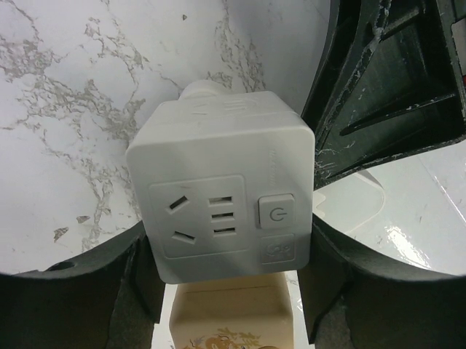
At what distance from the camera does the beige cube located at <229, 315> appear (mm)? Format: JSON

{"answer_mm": 128}

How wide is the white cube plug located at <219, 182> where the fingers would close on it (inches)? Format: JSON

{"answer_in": 2.4}

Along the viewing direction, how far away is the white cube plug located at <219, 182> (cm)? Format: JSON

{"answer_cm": 9.5}

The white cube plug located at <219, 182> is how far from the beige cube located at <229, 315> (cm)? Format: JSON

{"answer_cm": 6.9}

